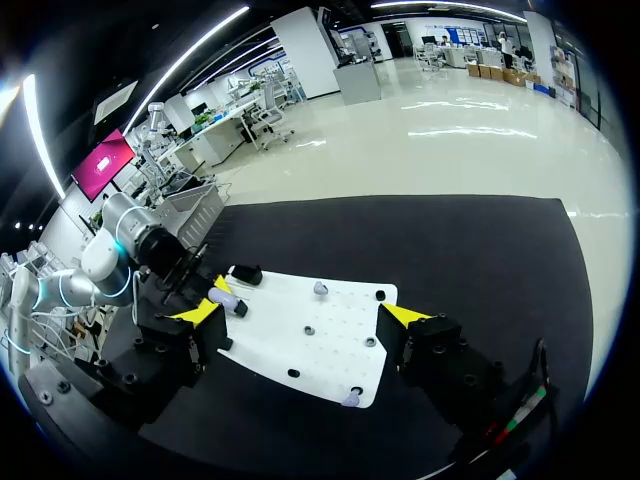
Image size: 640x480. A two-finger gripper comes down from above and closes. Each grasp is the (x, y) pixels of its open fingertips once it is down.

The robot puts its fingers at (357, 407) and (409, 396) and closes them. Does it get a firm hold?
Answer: No

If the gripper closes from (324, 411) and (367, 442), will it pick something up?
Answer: No

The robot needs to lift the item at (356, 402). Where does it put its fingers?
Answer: [[348, 381], [359, 413]]

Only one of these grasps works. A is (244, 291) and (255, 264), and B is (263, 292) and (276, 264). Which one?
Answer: A

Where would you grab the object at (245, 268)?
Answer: [[234, 286], [246, 264]]

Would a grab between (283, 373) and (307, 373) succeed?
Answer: No

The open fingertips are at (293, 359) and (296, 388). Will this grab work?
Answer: Yes

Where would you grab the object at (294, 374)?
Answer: [[294, 385], [295, 362]]

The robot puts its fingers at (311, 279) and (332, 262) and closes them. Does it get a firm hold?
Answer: No

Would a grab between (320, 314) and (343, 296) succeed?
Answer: No

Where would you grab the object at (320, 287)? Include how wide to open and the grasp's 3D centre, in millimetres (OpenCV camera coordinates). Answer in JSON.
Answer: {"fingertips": [[313, 303], [335, 287]], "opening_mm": 37, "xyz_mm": [22, 82, 273]}

